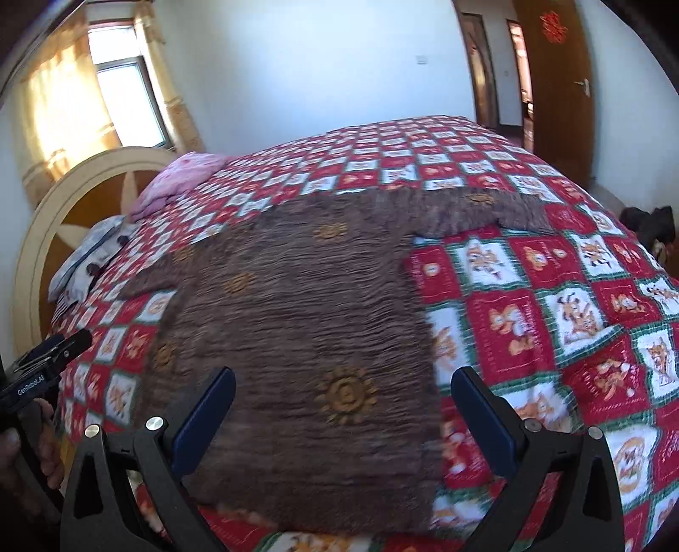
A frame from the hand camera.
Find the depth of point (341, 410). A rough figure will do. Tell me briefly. Maybe 212mm.
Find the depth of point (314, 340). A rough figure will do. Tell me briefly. Maybe 263mm.
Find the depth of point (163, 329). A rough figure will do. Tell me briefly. Maybe 338mm.
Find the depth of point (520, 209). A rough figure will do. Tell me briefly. Maybe 320mm.
